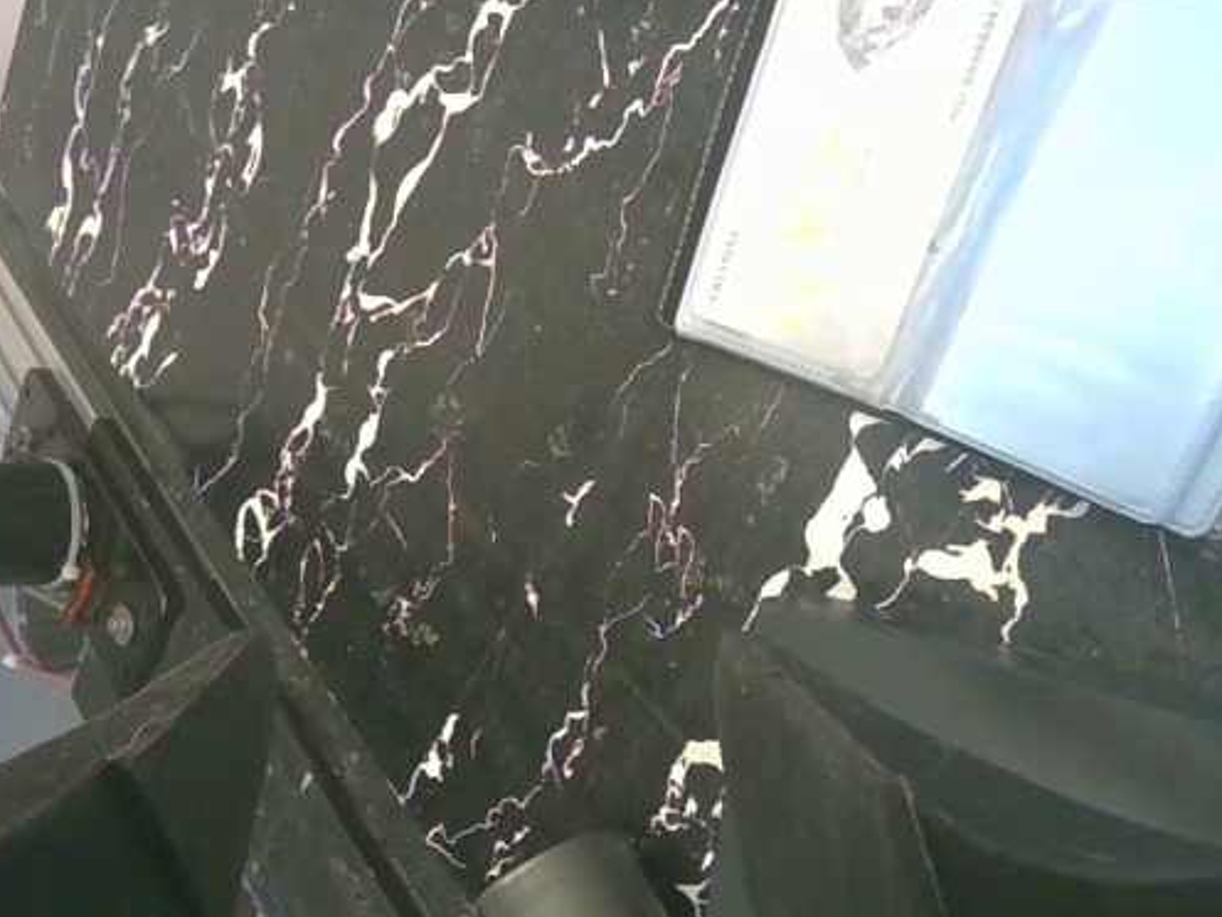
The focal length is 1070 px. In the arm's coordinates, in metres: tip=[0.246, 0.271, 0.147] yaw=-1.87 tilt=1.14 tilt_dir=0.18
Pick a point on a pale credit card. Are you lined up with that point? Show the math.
Pale credit card: pixel (885, 35)
Where the gripper would land if it went straight down: (864, 625)
Offset right in the picture ≈ 0.006 m
Offset up in the picture ≈ 0.131 m
Picture right, in the arm's axes = (cos(yaw), sin(yaw)) = (cos(-1.87), sin(-1.87)) = (-0.295, -0.956)
Picture up, in the arm's axes = (-sin(yaw), cos(yaw)) = (0.956, -0.295)
Move = offset right × picture right + offset up × picture up = 0.006 × (-0.295, -0.956) + 0.131 × (0.956, -0.295) = (0.123, -0.044) m
New position = tip + move = (0.246, 0.271) + (0.123, -0.044) = (0.369, 0.227) m
Distance to move = √(0.123² + (-0.044)²) = 0.131 m
Lined up (within 0.02 m)? 0.131 ≥ 0.02, so no
